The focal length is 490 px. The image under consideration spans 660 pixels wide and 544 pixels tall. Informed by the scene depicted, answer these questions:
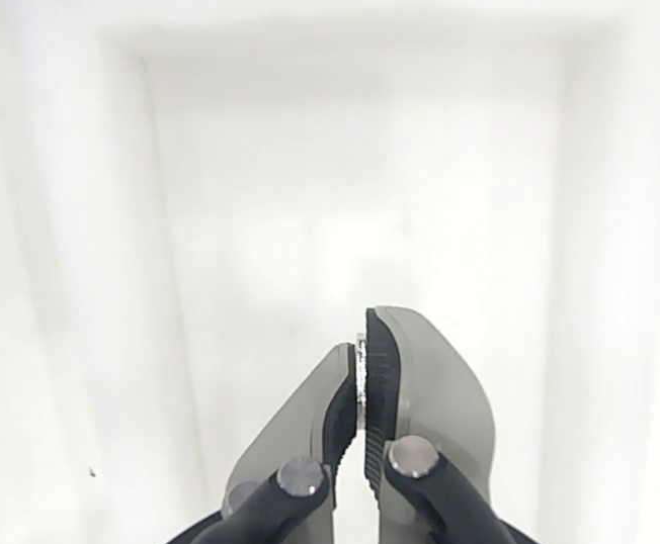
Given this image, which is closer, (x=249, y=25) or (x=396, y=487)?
(x=396, y=487)

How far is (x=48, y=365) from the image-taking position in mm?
164

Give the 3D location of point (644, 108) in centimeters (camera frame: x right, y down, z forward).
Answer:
(10.0, -5.1, 15.7)

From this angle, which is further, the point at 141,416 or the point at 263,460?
the point at 141,416

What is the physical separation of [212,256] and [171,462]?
2.81 inches

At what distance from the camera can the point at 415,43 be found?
0.526 feet

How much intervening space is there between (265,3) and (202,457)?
0.475ft

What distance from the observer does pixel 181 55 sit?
15.4 centimetres

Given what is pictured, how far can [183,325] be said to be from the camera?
6.43 inches

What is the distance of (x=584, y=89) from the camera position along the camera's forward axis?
163mm

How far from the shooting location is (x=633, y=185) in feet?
0.529

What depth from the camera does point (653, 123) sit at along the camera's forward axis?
0.518 feet

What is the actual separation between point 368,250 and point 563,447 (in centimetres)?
10.7

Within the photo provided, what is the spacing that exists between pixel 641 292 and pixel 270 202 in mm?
129

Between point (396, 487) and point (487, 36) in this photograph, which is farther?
point (487, 36)

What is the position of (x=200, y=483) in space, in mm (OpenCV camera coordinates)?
(-45, 77, 169)

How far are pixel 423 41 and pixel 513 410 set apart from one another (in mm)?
129

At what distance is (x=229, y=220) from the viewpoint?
0.161m

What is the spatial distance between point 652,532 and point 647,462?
3.7cm

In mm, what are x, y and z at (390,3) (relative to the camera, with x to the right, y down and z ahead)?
(18, -73, 143)

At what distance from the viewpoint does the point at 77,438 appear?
0.167m
